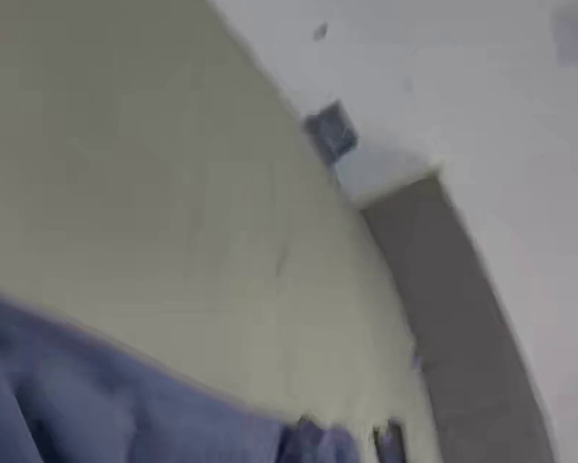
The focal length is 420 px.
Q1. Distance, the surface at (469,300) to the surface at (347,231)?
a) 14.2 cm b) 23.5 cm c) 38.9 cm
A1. c

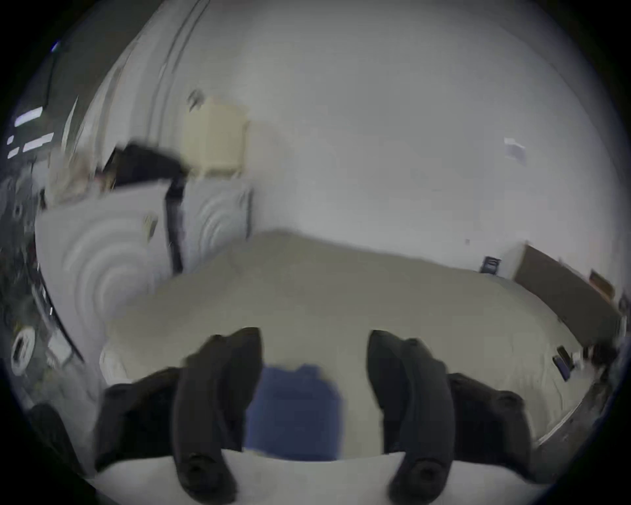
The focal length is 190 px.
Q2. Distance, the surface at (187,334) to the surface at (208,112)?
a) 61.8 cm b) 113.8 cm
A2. b

